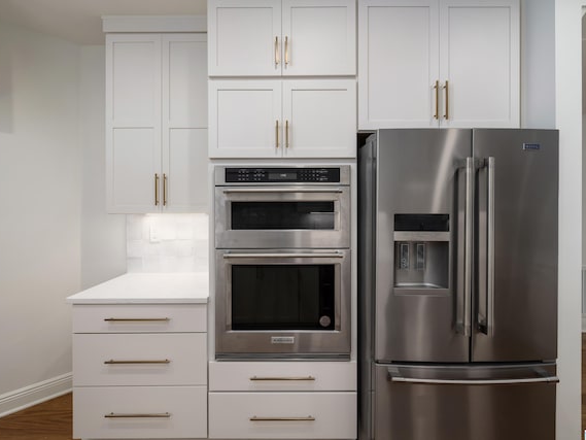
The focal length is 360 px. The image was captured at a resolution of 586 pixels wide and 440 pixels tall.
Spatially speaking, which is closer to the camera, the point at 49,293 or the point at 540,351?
the point at 540,351

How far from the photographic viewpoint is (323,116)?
1952 mm

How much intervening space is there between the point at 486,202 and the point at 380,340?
2.69ft

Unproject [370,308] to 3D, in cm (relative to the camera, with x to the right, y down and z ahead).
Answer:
(39, 45, 184)

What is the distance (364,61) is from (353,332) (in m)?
1.46

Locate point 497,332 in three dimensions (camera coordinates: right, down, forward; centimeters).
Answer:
(98, 54, 174)

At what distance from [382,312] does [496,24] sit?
166 cm

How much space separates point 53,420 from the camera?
7.49 feet

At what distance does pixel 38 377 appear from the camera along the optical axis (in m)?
2.51

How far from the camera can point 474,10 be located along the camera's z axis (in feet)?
6.45

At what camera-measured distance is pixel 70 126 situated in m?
2.65

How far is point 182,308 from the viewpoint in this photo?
1901 mm

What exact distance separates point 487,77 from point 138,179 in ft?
7.00

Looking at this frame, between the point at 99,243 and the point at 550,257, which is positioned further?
the point at 99,243

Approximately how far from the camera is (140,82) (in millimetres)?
2255

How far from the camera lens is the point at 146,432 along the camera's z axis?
189cm

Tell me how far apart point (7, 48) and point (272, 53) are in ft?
6.27

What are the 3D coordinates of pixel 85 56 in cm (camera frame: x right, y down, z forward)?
(-158, -125, 267)

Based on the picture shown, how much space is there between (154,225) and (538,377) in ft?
8.13

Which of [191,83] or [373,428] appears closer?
[373,428]

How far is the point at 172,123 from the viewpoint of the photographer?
2.28 meters
